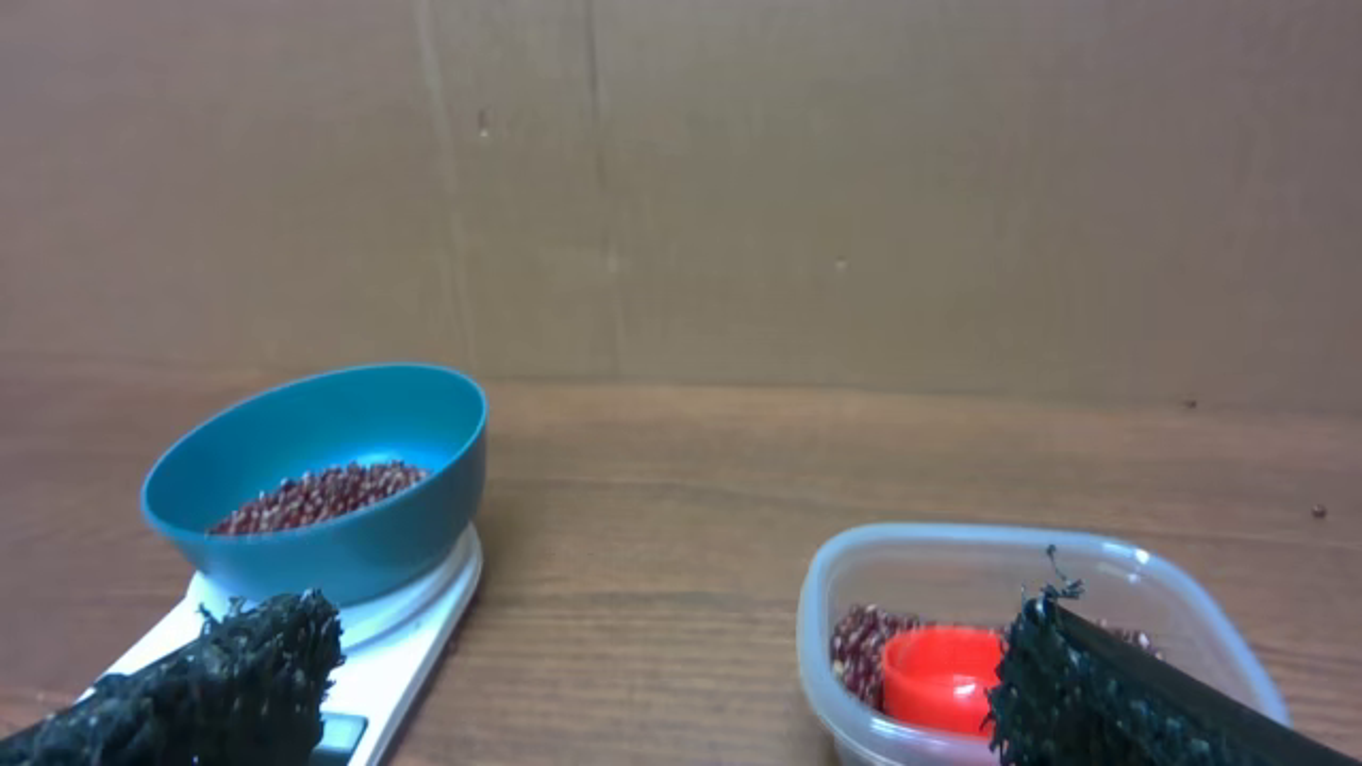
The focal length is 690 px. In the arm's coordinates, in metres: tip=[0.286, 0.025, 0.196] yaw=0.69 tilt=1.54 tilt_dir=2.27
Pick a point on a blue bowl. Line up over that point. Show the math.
Blue bowl: pixel (375, 413)
Going straight down, the gripper lands: below the picture
Offset right in the picture ≈ -0.201 m
Offset up in the picture ≈ 0.312 m
Picture right, in the arm's axes = (cos(yaw), sin(yaw)) = (cos(0.69), sin(0.69)) = (0.771, 0.637)
Picture up, in the arm's axes = (-sin(yaw), cos(yaw)) = (-0.637, 0.771)
Move = offset right × picture right + offset up × picture up = -0.201 × (0.771, 0.637) + 0.312 × (-0.637, 0.771) = (-0.354, 0.113) m
New position = tip + move = (0.286, 0.025) + (-0.354, 0.113) = (-0.068, 0.138) m
Distance to move = √((-0.354)² + 0.113²) = 0.372 m
Already lined up (within 0.02 m)? 0.372 ≥ 0.02, so no
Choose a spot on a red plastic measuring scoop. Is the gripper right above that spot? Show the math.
Red plastic measuring scoop: pixel (943, 658)
Going straight down, the gripper lands: below the picture
Offset right in the picture ≈ 0.105 m
Offset up in the picture ≈ 0.140 m
Picture right, in the arm's axes = (cos(yaw), sin(yaw)) = (cos(0.69), sin(0.69)) = (0.771, 0.637)
Picture up, in the arm's axes = (-sin(yaw), cos(yaw)) = (-0.637, 0.771)
Move = offset right × picture right + offset up × picture up = 0.105 × (0.771, 0.637) + 0.140 × (-0.637, 0.771) = (-0.008, 0.175) m
New position = tip + move = (0.286, 0.025) + (-0.008, 0.175) = (0.278, 0.200) m
Distance to move = √((-0.008)² + 0.175²) = 0.175 m
Lined up (within 0.02 m)? 0.175 ≥ 0.02, so no
